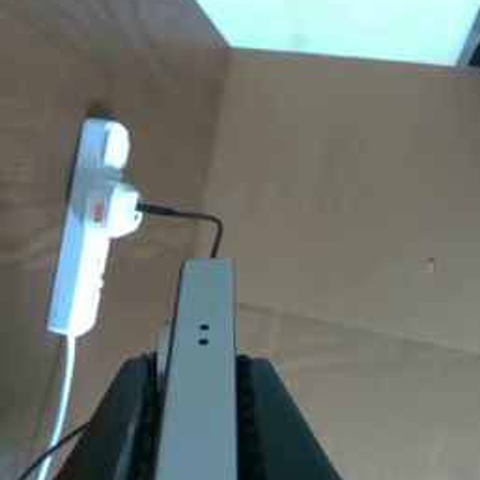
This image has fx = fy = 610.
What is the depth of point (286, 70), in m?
1.001
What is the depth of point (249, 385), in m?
0.083
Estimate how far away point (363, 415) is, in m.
0.887
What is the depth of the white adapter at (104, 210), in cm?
60.1
